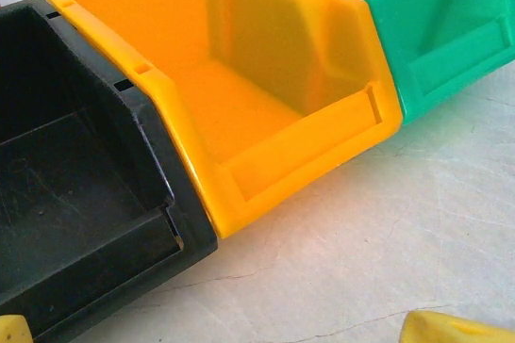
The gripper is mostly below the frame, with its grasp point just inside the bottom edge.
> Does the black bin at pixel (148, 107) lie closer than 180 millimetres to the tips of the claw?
Yes
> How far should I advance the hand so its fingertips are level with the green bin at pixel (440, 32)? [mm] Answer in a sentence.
Moving straight along its axis, the tool tip reaches the level of the green bin at pixel (440, 32) after 229 millimetres.
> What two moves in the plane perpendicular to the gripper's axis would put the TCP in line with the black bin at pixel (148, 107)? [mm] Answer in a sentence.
Move the gripper 25 millimetres to the left and 39 millimetres up.
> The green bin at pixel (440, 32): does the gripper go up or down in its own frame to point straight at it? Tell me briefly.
Shift up.
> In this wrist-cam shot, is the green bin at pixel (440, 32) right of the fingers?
Yes
